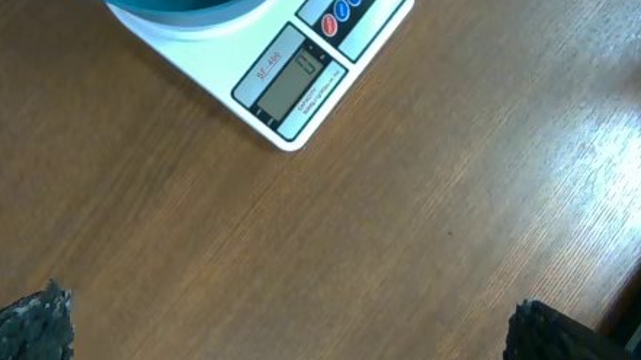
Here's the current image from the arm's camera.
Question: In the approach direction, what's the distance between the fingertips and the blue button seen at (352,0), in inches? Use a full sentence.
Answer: The blue button seen at (352,0) lies ahead of the gripper tips, along the gripper axis, by 11.1 in.

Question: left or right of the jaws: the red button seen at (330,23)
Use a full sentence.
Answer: Relative to the gripper, the red button seen at (330,23) is on the right.

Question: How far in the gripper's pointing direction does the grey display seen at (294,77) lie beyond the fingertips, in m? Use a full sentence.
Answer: Measured along the approach axis, the fingertips are short of the grey display seen at (294,77) by 0.252 m.

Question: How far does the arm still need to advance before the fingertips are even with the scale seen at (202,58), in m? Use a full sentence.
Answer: Along the tool axis, the scale seen at (202,58) sits beyond the tool tip by 0.254 m.

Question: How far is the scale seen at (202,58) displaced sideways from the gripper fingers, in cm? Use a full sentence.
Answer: The left/right gap between the gripper fingers and the scale seen at (202,58) measures 6.5 cm to the left.

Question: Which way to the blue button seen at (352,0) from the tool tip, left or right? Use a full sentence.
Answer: In the photo, the blue button seen at (352,0) is found to the right of the gripper.

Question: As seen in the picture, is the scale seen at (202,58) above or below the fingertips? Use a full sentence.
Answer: The scale seen at (202,58) appears above the fingertips in the picture.

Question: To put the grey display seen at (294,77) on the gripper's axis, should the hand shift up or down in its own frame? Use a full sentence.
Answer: In the tool frame, the vertical direction toward the grey display seen at (294,77) is down.

